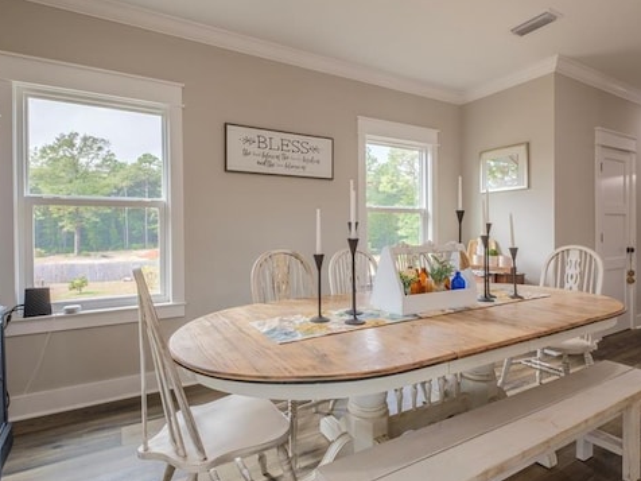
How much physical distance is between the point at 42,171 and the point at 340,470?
2480 mm

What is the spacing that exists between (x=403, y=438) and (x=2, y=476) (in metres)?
1.89

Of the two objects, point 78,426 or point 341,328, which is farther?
point 78,426

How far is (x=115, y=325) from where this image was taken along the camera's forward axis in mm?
2572

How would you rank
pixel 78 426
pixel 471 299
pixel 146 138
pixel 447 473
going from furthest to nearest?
pixel 146 138 → pixel 78 426 → pixel 471 299 → pixel 447 473

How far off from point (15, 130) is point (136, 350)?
156 cm

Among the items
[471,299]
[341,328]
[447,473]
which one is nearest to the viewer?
[447,473]

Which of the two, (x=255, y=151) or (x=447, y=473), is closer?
(x=447, y=473)

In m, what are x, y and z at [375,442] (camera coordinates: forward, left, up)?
(1.50, -0.22, -0.80)

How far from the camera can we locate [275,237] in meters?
3.11

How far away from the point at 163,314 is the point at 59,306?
614 mm

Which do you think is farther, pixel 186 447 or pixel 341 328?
pixel 341 328

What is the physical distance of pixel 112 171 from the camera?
2.58 m

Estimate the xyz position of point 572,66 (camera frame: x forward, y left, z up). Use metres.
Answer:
(3.29, -2.28, 1.57)

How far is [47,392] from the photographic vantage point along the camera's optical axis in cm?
239

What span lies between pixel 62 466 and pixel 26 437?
18.1 inches

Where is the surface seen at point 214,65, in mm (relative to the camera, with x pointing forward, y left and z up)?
(2850, 789, 1318)

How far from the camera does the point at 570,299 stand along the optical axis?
6.35 ft

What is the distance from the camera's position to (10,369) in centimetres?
232

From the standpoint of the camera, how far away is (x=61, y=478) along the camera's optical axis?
1794 millimetres

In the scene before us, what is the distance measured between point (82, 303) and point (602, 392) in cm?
294

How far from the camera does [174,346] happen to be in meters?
1.31

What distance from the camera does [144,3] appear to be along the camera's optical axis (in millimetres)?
2480
